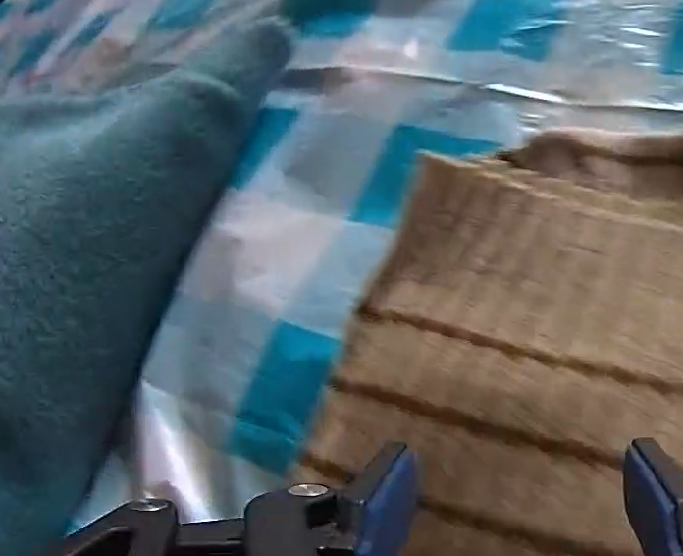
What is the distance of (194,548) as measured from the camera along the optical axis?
0.093 meters

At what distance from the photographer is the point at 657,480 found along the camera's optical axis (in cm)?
10.7

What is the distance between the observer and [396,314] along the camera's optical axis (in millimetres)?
252

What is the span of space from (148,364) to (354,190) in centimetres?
11.6

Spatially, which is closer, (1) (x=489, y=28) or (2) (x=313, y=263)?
(2) (x=313, y=263)

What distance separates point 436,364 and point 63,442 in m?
0.156

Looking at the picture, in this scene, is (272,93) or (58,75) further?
(58,75)

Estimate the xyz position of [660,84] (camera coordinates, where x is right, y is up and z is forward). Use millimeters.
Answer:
(138, 87, 295)

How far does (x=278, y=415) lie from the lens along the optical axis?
0.874 ft

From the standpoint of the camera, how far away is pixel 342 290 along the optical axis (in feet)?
0.940

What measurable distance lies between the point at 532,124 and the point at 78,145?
0.685ft

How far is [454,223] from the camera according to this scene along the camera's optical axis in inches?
10.33

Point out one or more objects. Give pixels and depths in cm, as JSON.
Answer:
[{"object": "teal cloth", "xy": [27, 311], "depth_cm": 28.5}]

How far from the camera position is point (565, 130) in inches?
11.05

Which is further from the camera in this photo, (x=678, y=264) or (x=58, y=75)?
(x=58, y=75)

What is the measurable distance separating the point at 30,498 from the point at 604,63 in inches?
12.28

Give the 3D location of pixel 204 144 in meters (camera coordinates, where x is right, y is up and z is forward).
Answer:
(-0.064, 0.059, 0.326)

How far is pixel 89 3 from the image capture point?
575mm
